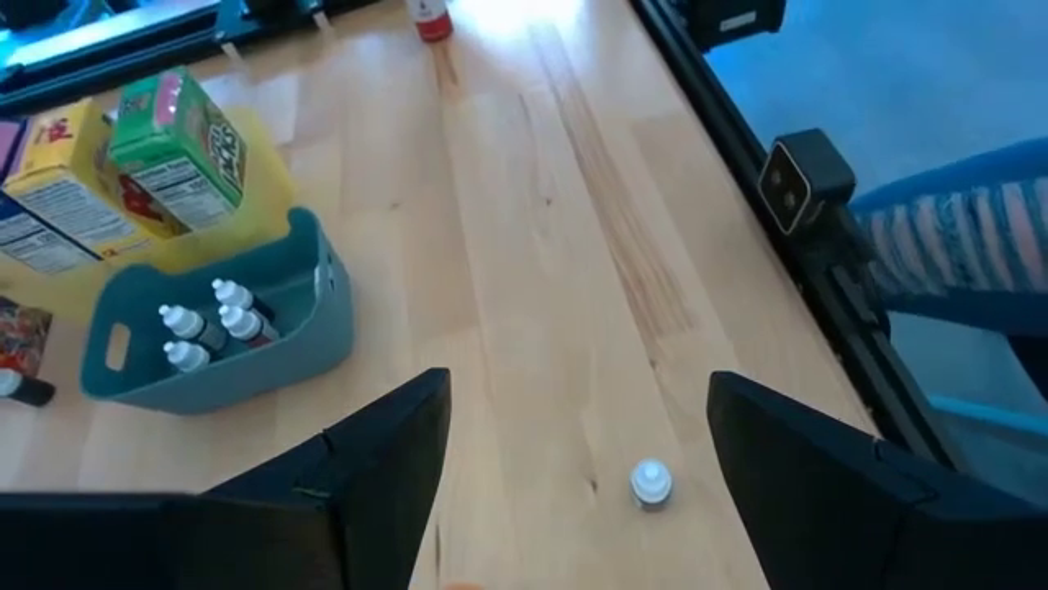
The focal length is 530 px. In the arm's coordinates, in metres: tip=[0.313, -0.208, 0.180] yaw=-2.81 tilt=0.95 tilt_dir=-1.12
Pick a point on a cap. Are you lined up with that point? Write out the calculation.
Cap: at (649, 477)
Where the gripper would land if lowered vertically: (613, 546)
Gap right in the image ≈ 0.019 m
Gap up in the image ≈ 0.020 m
Image right, in the arm's axes = (cos(yaw), sin(yaw)) = (cos(-2.81), sin(-2.81)) = (-0.946, -0.326)
Image up, in the arm's axes = (-sin(yaw), cos(yaw)) = (0.326, -0.946)
Move = gap right * image right + gap up * image up = 0.019 * (-0.946, -0.326) + 0.020 * (0.326, -0.946) = (-0.011, -0.025) m
Goal = tip + move = (0.313, -0.208) + (-0.011, -0.025) = (0.302, -0.233) m
Distance to move = sqrt((-0.011)^2 + (-0.025)^2) = 0.027 m
Lined up (within 0.02 m)? 0.027 >= 0.02, so no
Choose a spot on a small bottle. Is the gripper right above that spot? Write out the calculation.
Small bottle: at (184, 320)
Where the gripper would land if lowered vertically: (613, 546)
Gap right in the image ≈ -0.264 m
Gap up in the image ≈ 0.134 m
Image right, in the arm's axes = (cos(yaw), sin(yaw)) = (cos(-2.81), sin(-2.81)) = (-0.946, -0.326)
Image up, in the arm's axes = (-sin(yaw), cos(yaw)) = (0.326, -0.946)
Move = gap right * image right + gap up * image up = -0.264 * (-0.946, -0.326) + 0.134 * (0.326, -0.946) = (0.293, -0.041) m
Goal = tip + move = (0.313, -0.208) + (0.293, -0.041) = (0.606, -0.249) m
Distance to move = sqrt(0.293^2 + (-0.041)^2) = 0.296 m
Lined up (within 0.02 m)? 0.296 >= 0.02, so no
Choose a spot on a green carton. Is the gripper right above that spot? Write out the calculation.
Green carton: at (180, 148)
Where the gripper would land if lowered vertically: (613, 546)
Gap right in the image ≈ -0.234 m
Gap up in the image ≈ 0.204 m
Image right, in the arm's axes = (cos(yaw), sin(yaw)) = (cos(-2.81), sin(-2.81)) = (-0.946, -0.326)
Image up, in the arm's axes = (-sin(yaw), cos(yaw)) = (0.326, -0.946)
Move = gap right * image right + gap up * image up = -0.234 * (-0.946, -0.326) + 0.204 * (0.326, -0.946) = (0.288, -0.117) m
Goal = tip + move = (0.313, -0.208) + (0.288, -0.117) = (0.601, -0.325) m
Distance to move = sqrt(0.288^2 + (-0.117)^2) = 0.311 m
Lined up (within 0.02 m)? 0.311 >= 0.02, so no
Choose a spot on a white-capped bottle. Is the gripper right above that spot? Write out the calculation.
White-capped bottle: at (187, 354)
Where the gripper would land if lowered vertically: (613, 546)
Gap right in the image ≈ -0.251 m
Gap up in the image ≈ 0.107 m
Image right, in the arm's axes = (cos(yaw), sin(yaw)) = (cos(-2.81), sin(-2.81)) = (-0.946, -0.326)
Image up, in the arm's axes = (-sin(yaw), cos(yaw)) = (0.326, -0.946)
Move = gap right * image right + gap up * image up = -0.251 * (-0.946, -0.326) + 0.107 * (0.326, -0.946) = (0.272, -0.019) m
Goal = tip + move = (0.313, -0.208) + (0.272, -0.019) = (0.585, -0.227) m
Distance to move = sqrt(0.272^2 + (-0.019)^2) = 0.273 m
Lined up (within 0.02 m)? 0.273 >= 0.02, so no
